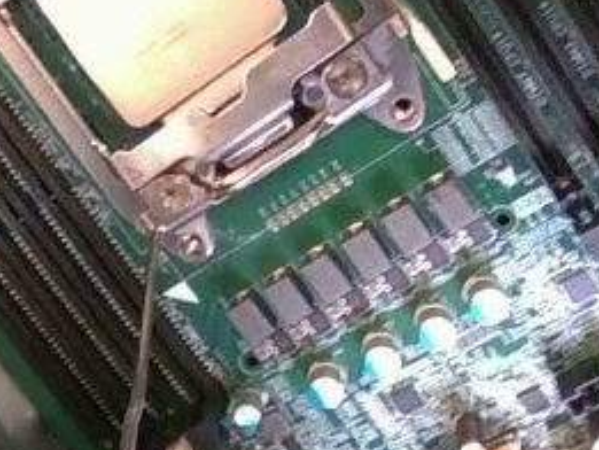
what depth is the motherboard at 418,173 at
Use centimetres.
19.7
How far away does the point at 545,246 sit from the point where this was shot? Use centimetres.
20.0
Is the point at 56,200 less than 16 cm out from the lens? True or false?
false
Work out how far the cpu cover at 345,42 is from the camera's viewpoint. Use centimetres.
18.1
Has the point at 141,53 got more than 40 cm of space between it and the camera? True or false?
false
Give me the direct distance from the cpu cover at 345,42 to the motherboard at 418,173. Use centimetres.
3.4
